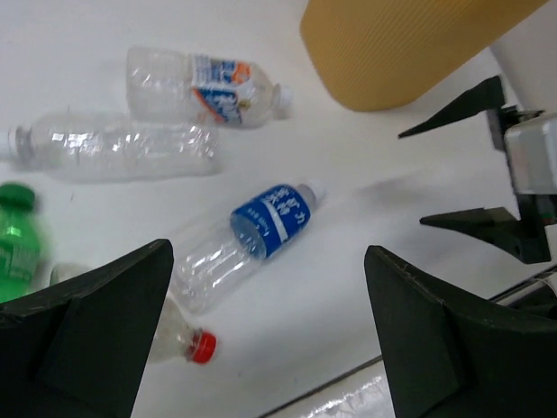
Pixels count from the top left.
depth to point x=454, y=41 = 407 mm
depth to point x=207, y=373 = 354 mm
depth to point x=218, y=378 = 355 mm
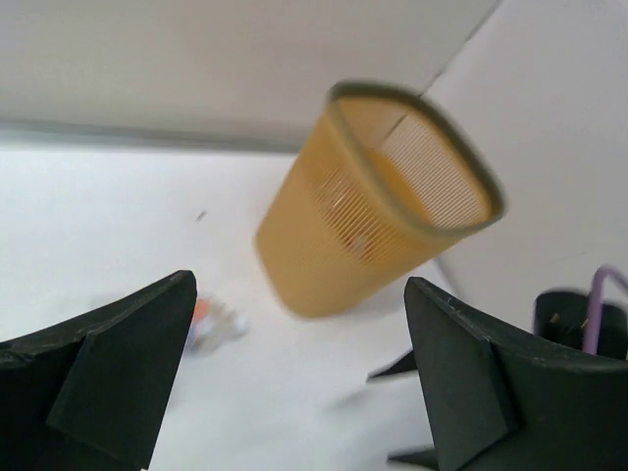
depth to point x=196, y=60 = 618 mm
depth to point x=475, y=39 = 802 mm
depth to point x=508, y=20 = 745 mm
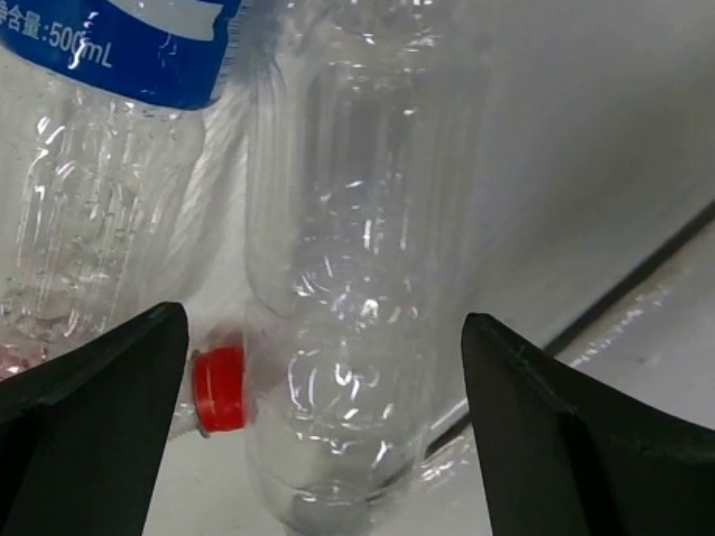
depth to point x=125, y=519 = 112 mm
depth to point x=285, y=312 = 232 mm
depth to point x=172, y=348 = 139 mm
